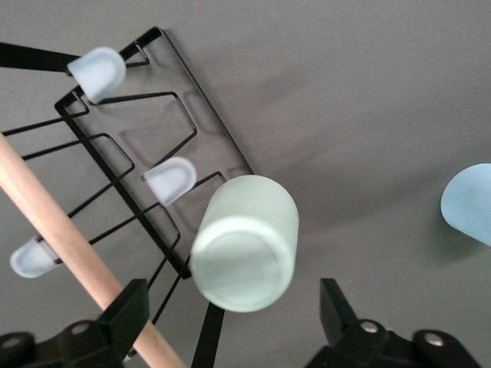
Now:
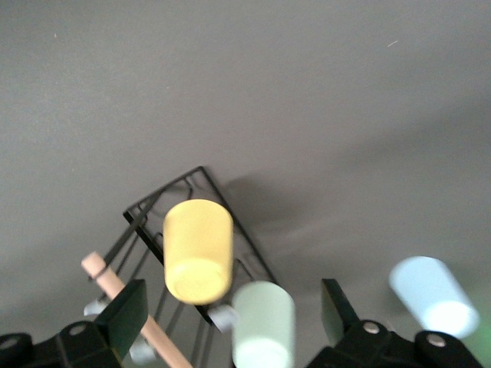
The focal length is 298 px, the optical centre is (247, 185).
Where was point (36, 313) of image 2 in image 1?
out of view
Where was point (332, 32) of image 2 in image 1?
out of view
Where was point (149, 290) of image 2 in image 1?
[101, 231]
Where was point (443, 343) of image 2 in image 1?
on the gripper
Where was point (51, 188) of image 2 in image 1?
out of view
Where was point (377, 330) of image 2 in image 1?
on the gripper
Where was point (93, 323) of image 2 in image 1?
on the gripper
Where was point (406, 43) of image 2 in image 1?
out of view
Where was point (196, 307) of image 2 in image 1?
[164, 254]
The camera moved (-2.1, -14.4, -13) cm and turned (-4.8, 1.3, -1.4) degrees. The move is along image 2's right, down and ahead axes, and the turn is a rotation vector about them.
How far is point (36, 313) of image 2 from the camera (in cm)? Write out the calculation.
Match in image 1: out of view, so can't triangulate
Depth by eye: about 49.1 cm
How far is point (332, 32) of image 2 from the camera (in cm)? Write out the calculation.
Match in image 1: out of view, so can't triangulate
Depth by eye: about 32.7 cm
